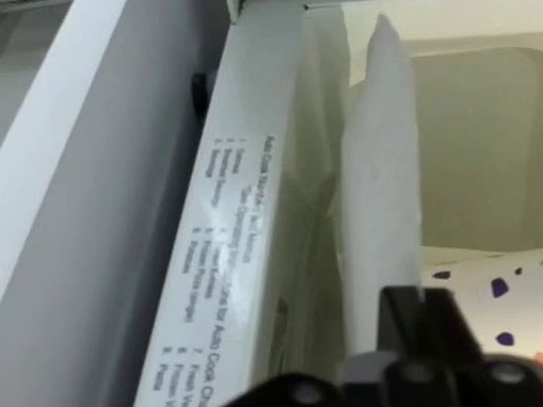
which is nearer, the spot at pixel (204, 106) or the white plate at (382, 190) -> the white plate at (382, 190)
which is nearer, the spot at pixel (10, 264) or the spot at pixel (500, 125) -> the spot at pixel (10, 264)
which is nearer, the spot at pixel (200, 405) or the spot at pixel (294, 287) -> the spot at pixel (200, 405)
which is nearer, the spot at pixel (363, 287) or the spot at pixel (342, 81) -> the spot at pixel (363, 287)
How much is the distance from the white plate at (382, 190) to the spot at pixel (342, 81)? -> roughly 0.162 m
What's the length of the vector from the spot at pixel (200, 405) to the spot at pixel (500, 125)? -> roughly 0.225 m
What distance separates the spot at pixel (204, 106) from the spot at pixel (10, 264)? -> roughly 0.159 m
